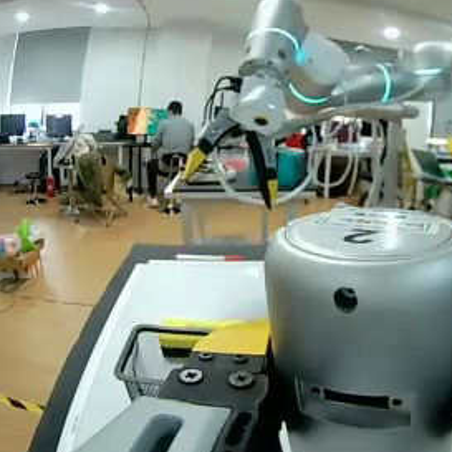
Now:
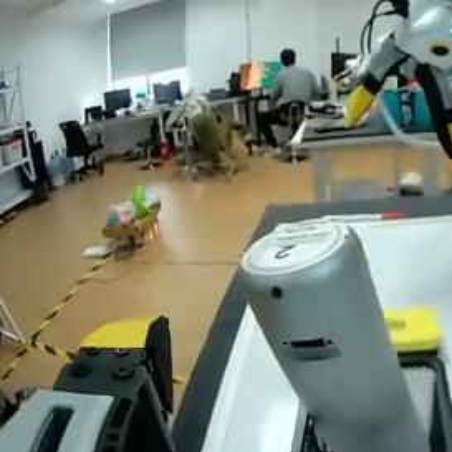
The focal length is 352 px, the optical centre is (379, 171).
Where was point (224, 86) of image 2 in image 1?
[112, 128]
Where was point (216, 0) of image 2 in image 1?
[117, 37]
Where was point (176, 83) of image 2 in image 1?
[68, 117]
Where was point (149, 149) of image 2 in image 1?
[36, 183]
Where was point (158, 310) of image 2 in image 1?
[40, 344]
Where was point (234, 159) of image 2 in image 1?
[114, 204]
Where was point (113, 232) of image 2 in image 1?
[0, 263]
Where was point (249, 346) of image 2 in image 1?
[107, 341]
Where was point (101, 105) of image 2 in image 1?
out of view
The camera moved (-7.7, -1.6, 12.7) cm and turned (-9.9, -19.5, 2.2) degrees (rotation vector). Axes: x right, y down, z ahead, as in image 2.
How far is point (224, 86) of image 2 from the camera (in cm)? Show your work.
Same point in image 1: (112, 128)
Lens distortion: too large to triangulate
Estimated depth ≈ 462.7 cm
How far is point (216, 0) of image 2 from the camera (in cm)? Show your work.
Same point in image 1: (117, 37)
Lens distortion: too large to triangulate
Estimated depth ≈ 425.8 cm
